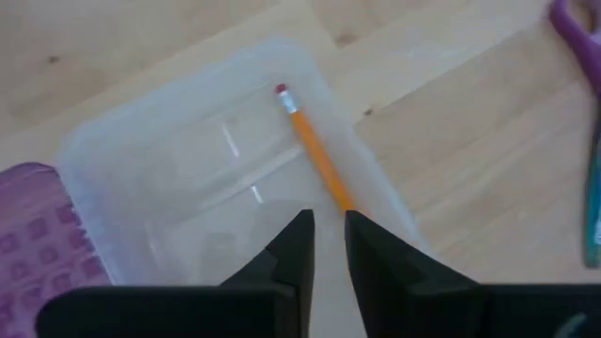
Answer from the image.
Q: To tow the scissors at <583, 40> over to the orange pencil at <315, 150>, which way should the robot drag it, left or right?
A: left
Q: Name the side of the orange pencil at <315, 150> where the scissors at <583, 40> isn't, right or left.
A: left
